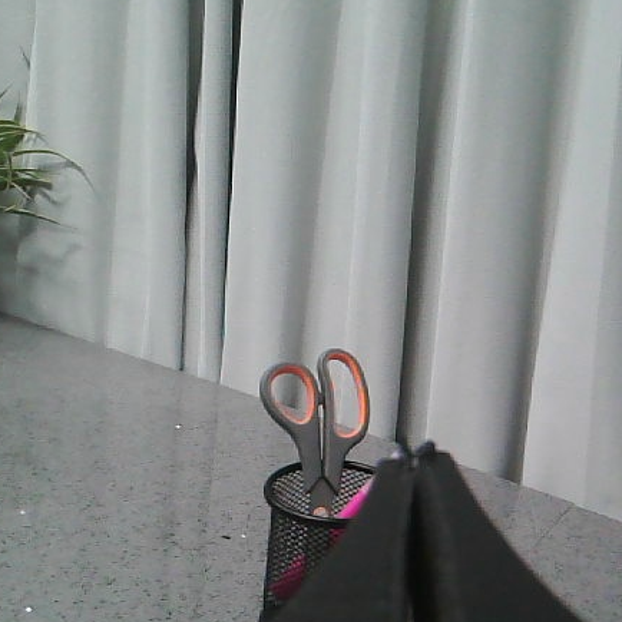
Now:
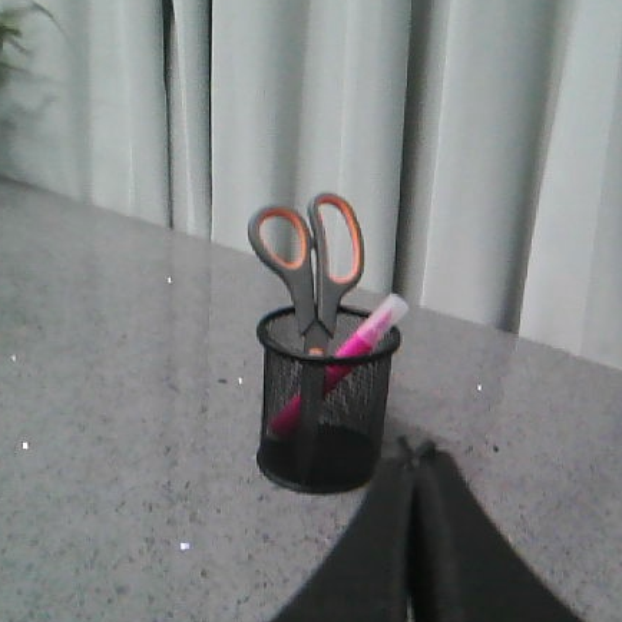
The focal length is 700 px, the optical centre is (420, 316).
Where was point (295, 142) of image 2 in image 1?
[306, 291]
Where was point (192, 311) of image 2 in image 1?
[199, 460]
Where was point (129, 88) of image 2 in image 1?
[151, 240]
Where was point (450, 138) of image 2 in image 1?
[453, 292]
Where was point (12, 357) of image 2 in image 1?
[20, 511]
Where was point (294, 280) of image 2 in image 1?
[301, 435]
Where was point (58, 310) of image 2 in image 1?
[67, 459]
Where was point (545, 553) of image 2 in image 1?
out of view
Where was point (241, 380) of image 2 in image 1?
[245, 536]
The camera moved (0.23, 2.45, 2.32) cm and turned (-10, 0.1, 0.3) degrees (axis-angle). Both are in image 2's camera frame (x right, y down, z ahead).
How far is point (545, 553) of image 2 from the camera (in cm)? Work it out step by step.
In image 1: out of view, so can't triangulate
Depth by eye ≈ 41.7 cm
